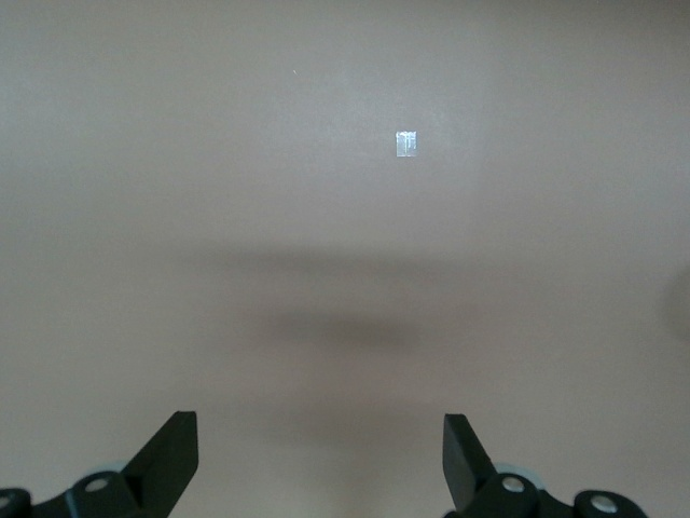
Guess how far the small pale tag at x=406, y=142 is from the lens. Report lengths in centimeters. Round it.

Looks like 52cm.

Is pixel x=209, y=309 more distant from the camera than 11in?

Yes.

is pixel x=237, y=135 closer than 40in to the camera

Yes.

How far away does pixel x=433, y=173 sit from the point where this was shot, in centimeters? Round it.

Depth: 52cm.

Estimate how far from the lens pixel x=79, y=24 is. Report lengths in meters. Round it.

Depth: 0.50m.

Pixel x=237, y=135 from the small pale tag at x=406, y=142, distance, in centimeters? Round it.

Estimated: 21cm.

